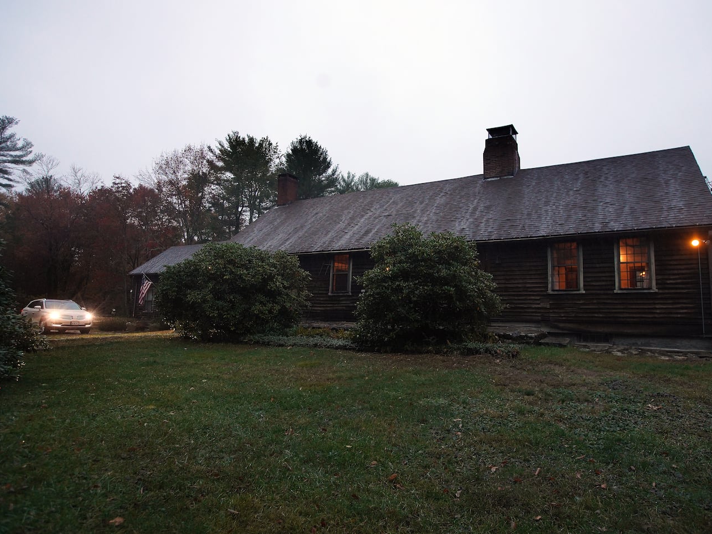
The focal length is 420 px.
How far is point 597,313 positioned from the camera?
41.6ft

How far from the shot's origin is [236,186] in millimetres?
40261

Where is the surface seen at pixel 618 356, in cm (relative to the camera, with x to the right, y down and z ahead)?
(659, 225, 1028)

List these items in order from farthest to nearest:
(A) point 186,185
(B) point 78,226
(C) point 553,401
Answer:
(A) point 186,185, (B) point 78,226, (C) point 553,401

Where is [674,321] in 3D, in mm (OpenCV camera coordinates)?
(9098, 1538, 11630)

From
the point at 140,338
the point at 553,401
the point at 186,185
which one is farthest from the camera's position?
the point at 186,185

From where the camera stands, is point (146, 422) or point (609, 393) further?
point (609, 393)

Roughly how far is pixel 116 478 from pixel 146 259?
36.7 m

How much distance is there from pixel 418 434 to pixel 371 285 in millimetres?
6854

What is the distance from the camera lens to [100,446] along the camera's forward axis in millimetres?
3976

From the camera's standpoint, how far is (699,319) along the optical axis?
1134 centimetres

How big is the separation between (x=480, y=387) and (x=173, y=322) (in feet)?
37.4

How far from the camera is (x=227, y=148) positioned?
4008 cm

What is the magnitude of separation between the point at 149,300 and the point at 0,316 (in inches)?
941

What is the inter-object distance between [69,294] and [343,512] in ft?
127

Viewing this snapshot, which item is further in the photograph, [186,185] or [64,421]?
[186,185]

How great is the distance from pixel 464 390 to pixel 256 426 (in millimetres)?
3202

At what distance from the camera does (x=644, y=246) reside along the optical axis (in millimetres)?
12234

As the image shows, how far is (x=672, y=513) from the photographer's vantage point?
116 inches

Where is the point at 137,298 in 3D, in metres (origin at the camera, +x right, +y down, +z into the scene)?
(-14.78, 2.11, 29.08)

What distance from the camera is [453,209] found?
1709 cm

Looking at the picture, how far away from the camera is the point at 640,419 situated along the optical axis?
4.92 meters

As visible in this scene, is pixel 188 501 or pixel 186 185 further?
pixel 186 185
